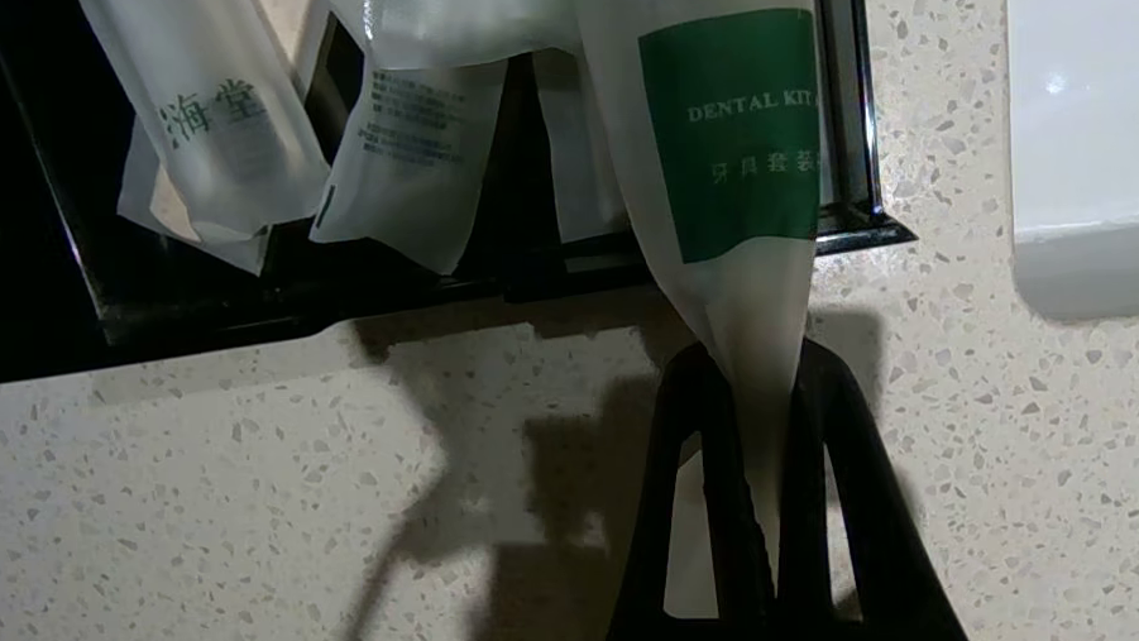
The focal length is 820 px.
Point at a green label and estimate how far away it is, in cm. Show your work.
Pixel: (728, 65)
Endpoints: (723, 17), (759, 235)
Size in the image = sqrt((759 - 723)**2 + (235 - 17)**2) = 221 px
Real size ~ 2.7 cm
Depth = focal length * real size / size in the image = 820 * 2.7 / 221 = 10.0 cm
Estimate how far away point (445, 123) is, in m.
0.183
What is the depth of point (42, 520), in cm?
24.4
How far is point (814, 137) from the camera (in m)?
0.107
